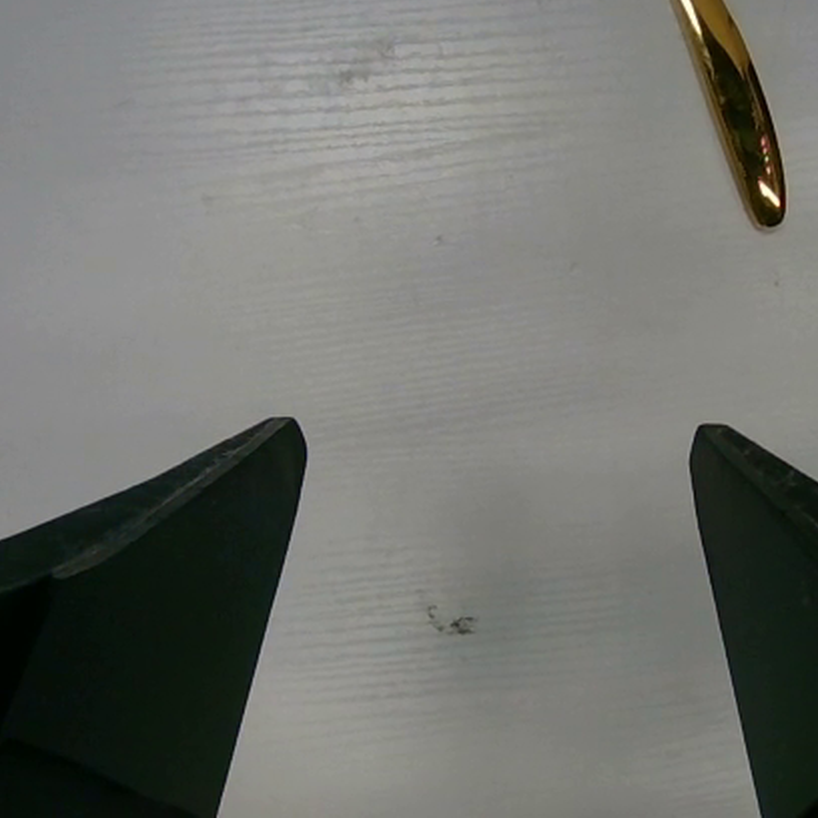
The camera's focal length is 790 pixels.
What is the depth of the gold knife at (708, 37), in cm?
25.8
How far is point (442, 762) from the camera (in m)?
0.267
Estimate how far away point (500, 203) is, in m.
0.255
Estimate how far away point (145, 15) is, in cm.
24.8
